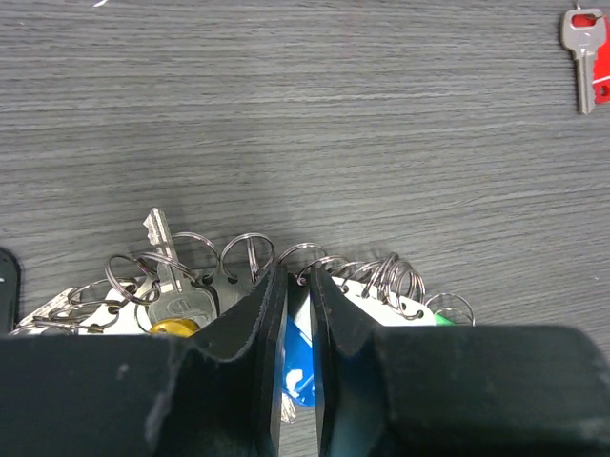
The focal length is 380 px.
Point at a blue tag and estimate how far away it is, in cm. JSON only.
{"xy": [299, 383], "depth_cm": 14.8}
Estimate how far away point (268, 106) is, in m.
0.155
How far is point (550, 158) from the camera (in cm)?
19.1
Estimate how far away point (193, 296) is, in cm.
14.5
